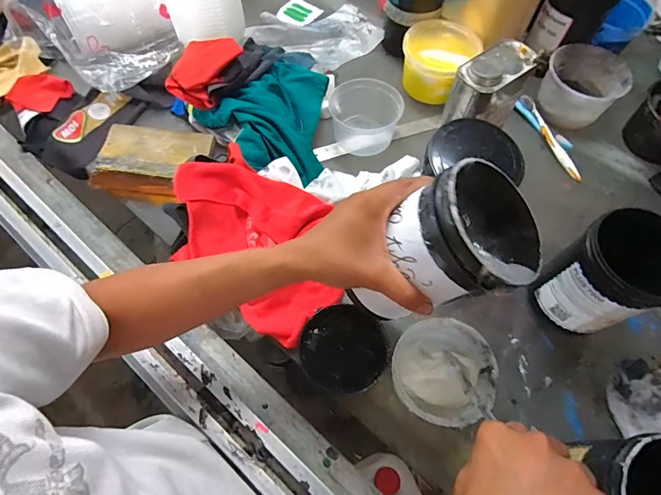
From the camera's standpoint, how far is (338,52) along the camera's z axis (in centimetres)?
78.0

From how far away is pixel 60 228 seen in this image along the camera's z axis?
56.5 cm

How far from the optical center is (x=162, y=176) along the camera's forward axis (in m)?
0.616

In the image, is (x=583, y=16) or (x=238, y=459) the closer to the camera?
(x=238, y=459)

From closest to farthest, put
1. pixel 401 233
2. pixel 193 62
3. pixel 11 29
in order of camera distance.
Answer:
pixel 401 233, pixel 193 62, pixel 11 29

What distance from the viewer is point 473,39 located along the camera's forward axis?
0.688 meters

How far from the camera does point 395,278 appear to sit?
1.118ft

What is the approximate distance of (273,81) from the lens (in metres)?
0.656

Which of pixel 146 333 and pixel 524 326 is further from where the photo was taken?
pixel 524 326

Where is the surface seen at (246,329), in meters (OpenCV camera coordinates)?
(-0.277, 0.274, 1.331)

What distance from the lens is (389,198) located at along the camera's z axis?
0.354 meters

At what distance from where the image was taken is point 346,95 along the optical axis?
66.4 centimetres

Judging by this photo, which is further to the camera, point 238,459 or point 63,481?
point 238,459

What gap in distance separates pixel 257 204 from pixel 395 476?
0.738 meters

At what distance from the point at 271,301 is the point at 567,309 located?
37.0cm

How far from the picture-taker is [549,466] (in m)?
0.219

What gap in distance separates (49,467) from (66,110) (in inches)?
26.04

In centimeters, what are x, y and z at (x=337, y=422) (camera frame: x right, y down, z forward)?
(2.2, 52.0, 119.0)

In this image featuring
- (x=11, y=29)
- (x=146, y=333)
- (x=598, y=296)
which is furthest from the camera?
(x=11, y=29)

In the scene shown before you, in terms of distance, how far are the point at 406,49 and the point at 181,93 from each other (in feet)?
1.237

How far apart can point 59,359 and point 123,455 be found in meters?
0.132

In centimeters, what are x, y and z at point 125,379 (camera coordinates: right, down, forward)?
(-44.8, 28.9, 87.8)

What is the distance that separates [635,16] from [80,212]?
1002 millimetres
